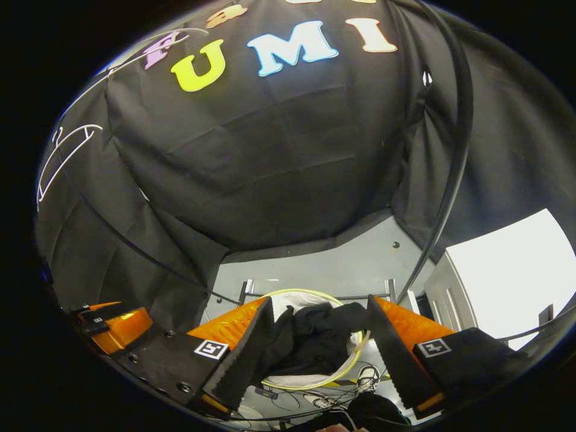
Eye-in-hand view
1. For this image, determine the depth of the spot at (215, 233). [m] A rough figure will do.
About 1.08 meters
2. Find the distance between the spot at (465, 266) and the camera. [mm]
About 234 millimeters
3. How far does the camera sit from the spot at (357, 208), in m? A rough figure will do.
About 1.01 meters
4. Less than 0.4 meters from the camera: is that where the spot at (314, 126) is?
No
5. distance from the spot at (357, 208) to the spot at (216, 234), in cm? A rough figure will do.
About 83 centimeters
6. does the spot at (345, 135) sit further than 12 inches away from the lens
Yes
